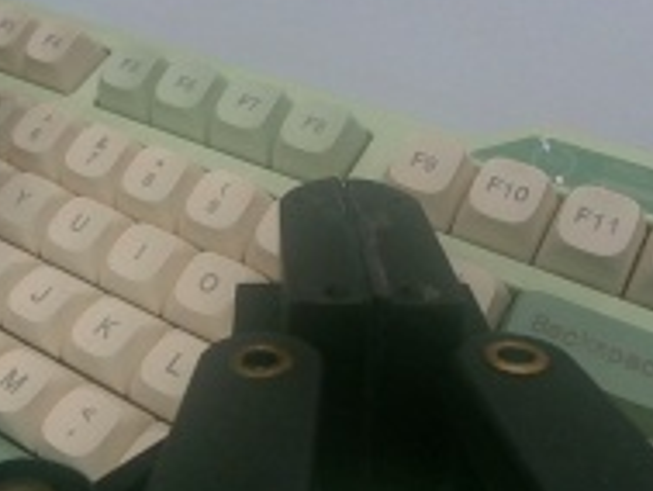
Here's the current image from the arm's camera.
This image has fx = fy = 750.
Along the viewing direction, how far away is the surface at (57, 482)?
=> 6.0 centimeters
What's the distance from my viewpoint to the surface at (195, 91)?
=> 18.6 centimeters
camera to the surface at (150, 340) distance pls
=> 15.2 centimeters
Camera-to-surface at (530, 146) range?
=> 17.5 centimeters
If I'm looking through this camera, how far away is the surface at (5, 416)?
=> 14.5 centimeters
From the surface at (430, 129), how far is the surface at (523, 354)?
=> 11.0 centimeters
